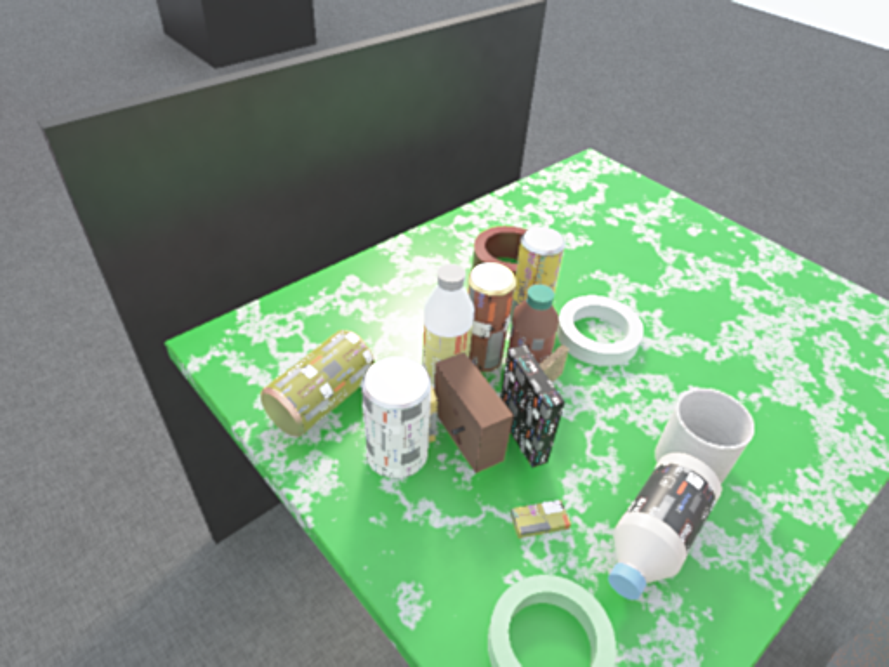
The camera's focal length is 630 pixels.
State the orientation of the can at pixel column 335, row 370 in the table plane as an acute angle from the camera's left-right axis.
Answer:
53°
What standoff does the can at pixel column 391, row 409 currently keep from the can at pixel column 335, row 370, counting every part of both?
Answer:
1.9 inches
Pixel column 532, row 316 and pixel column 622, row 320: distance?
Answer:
7.2 inches
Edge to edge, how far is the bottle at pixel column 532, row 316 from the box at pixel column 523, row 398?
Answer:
1.9 inches
